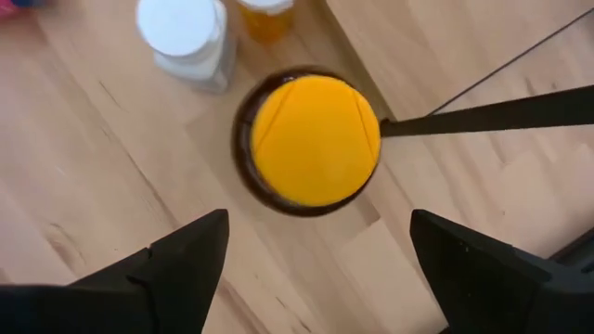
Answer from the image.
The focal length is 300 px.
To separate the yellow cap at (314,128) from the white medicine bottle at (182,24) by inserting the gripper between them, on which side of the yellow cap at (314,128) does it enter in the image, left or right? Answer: left
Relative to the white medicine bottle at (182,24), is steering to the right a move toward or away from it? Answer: away from
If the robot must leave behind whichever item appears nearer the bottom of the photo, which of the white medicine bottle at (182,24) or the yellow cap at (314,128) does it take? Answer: the white medicine bottle
